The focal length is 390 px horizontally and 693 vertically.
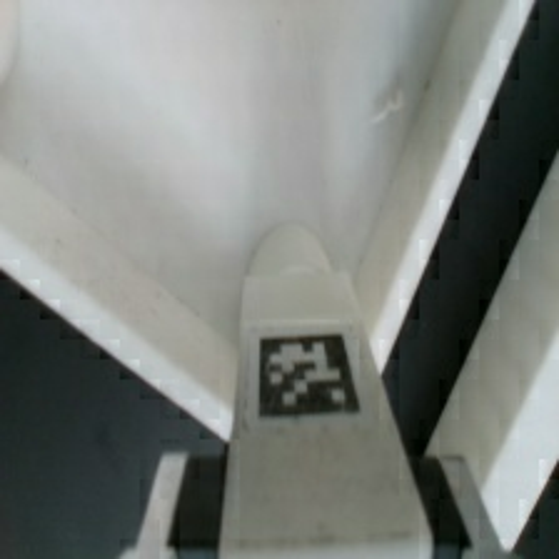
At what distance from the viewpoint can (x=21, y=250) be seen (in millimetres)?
111

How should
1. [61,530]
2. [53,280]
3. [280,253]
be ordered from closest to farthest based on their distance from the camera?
1. [53,280]
2. [280,253]
3. [61,530]

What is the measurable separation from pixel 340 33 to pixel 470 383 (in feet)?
0.287

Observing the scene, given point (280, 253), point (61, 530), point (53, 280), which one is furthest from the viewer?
point (61, 530)

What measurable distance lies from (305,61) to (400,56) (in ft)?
0.105

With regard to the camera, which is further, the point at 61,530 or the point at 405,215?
the point at 61,530

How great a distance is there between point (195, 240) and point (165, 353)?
2.7 cm

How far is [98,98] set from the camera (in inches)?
5.00

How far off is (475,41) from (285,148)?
61 mm

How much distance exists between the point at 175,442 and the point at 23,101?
8.5cm

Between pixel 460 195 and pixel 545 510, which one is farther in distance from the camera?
pixel 545 510

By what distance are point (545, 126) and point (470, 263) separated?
3.7 centimetres

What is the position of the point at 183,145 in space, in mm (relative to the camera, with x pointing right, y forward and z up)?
(-34, 132, 24)

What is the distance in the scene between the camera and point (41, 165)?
0.425ft

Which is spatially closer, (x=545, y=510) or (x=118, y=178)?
(x=118, y=178)

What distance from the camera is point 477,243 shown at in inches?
5.86

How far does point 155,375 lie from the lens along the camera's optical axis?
12.1 cm

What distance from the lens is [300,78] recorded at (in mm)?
131

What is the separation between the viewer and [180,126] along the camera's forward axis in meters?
0.131

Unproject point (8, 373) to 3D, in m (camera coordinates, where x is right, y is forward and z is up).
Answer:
(-0.101, 0.146, -0.020)

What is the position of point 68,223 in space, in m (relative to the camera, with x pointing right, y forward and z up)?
(-0.070, 0.129, 0.010)

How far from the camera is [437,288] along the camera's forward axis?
0.151 metres

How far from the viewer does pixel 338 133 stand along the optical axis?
5.33 inches
